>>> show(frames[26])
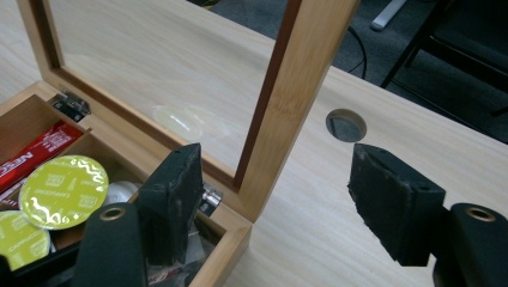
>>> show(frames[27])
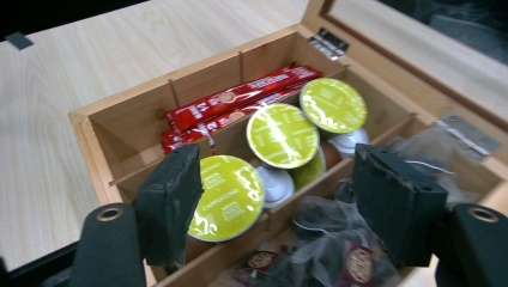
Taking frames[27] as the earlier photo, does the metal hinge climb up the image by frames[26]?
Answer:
No
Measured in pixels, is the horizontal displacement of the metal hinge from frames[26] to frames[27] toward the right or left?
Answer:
Right
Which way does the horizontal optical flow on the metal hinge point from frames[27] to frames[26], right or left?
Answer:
Left
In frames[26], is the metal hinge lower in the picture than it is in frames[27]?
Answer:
Yes
